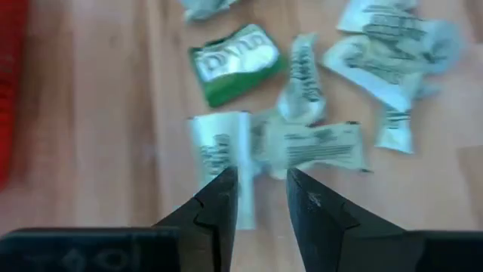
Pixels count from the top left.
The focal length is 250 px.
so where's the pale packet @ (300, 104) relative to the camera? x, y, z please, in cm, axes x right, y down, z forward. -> (3.3, -2.0, 14.1)
